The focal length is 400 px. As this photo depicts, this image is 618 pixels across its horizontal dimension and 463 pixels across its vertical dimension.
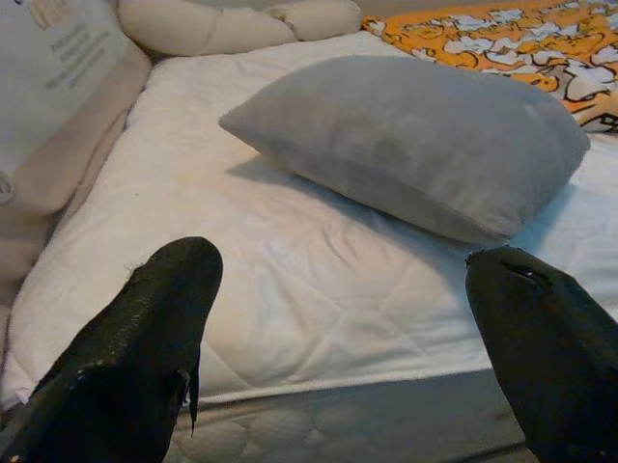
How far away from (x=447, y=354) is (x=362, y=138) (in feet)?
0.76

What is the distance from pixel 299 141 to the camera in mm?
463

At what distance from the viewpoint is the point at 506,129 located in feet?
1.20

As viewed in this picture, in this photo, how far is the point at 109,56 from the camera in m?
0.89

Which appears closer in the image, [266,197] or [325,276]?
[325,276]

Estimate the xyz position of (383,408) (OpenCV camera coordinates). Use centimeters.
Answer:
(7.4, 17.8, 40.4)

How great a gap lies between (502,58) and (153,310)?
3.441 feet

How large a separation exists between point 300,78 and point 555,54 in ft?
2.25

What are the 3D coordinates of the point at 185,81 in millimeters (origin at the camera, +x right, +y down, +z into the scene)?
(-307, -376, 962)

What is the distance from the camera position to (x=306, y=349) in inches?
14.93

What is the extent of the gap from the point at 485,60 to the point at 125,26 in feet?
3.05

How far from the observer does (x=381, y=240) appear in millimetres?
444

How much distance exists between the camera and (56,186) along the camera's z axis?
0.56 metres

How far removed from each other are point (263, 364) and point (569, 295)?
0.33 meters

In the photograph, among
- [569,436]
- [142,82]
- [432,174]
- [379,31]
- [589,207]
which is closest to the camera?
[569,436]

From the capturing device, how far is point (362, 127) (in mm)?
411

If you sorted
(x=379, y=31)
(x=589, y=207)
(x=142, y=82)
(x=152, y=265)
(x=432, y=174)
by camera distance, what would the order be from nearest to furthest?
(x=152, y=265)
(x=432, y=174)
(x=589, y=207)
(x=142, y=82)
(x=379, y=31)

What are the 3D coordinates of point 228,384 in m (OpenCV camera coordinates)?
(-0.077, 0.139, 0.367)

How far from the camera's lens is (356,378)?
0.38 meters

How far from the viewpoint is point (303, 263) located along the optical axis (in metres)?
0.43

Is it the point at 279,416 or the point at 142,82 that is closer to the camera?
the point at 279,416

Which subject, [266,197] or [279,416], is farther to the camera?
[266,197]

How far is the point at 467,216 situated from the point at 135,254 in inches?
13.92
